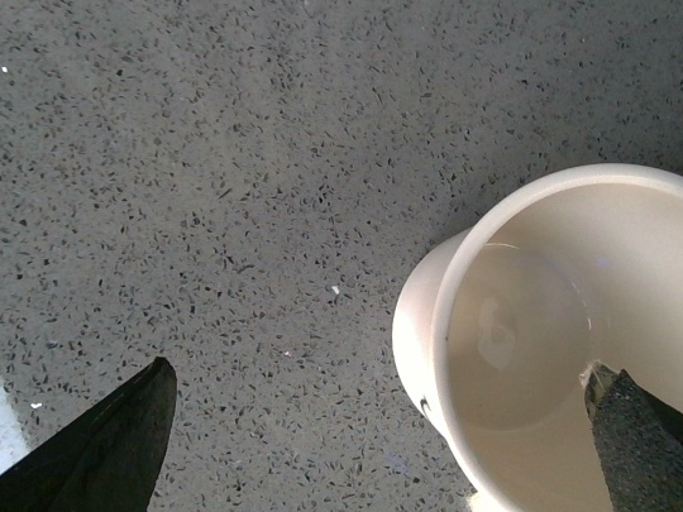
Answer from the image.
the spot at (x=488, y=181) range from camera - 21 cm
range to the spot at (x=149, y=63) - 21 cm
the spot at (x=244, y=292) depth estimate - 20 cm
camera range to the spot at (x=636, y=152) - 22 cm
the spot at (x=73, y=30) distance from lens - 21 cm
estimated depth of the spot at (x=233, y=218) - 20 cm
range to the spot at (x=110, y=220) - 20 cm
